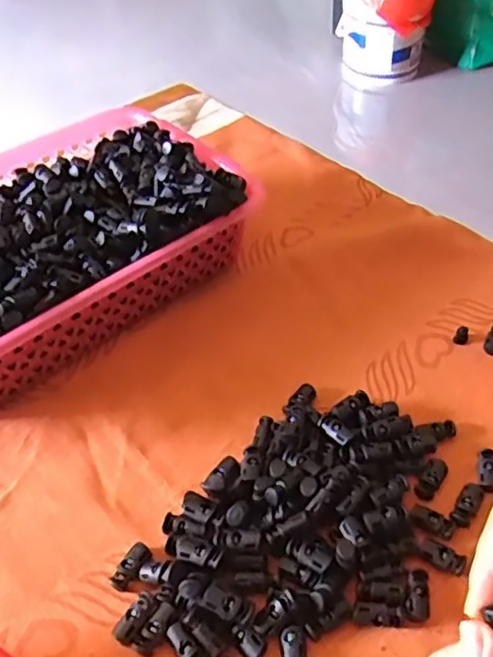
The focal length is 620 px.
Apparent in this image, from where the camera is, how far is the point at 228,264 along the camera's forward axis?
1.740 feet

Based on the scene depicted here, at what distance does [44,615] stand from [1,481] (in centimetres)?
9.9

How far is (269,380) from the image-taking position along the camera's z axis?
1.502 feet

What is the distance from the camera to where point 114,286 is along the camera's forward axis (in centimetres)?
44.6

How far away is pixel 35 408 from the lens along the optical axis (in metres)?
0.459

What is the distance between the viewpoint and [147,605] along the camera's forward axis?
0.354 meters

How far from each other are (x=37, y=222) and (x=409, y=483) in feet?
1.066

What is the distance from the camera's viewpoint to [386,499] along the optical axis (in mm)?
371

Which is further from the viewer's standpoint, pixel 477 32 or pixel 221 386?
pixel 477 32

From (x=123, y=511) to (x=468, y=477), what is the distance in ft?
0.728

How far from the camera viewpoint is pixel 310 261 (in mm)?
534

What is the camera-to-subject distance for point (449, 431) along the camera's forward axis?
1.365 feet

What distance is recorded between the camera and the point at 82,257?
1.478ft

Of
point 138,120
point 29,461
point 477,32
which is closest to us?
point 29,461

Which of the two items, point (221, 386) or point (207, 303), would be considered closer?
point (221, 386)

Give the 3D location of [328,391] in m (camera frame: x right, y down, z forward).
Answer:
(0.060, 0.046, 0.450)

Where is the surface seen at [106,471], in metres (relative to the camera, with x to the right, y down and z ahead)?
(-0.090, 0.094, 0.422)

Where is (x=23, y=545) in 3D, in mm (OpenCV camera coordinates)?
(-134, 132, 395)

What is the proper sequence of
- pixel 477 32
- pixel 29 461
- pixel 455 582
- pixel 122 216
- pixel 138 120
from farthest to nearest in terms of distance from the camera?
pixel 477 32
pixel 138 120
pixel 122 216
pixel 29 461
pixel 455 582

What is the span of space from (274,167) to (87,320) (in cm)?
29.5

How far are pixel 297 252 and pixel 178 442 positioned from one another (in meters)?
0.202

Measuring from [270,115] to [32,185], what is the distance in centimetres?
165.0

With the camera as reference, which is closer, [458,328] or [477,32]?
[458,328]
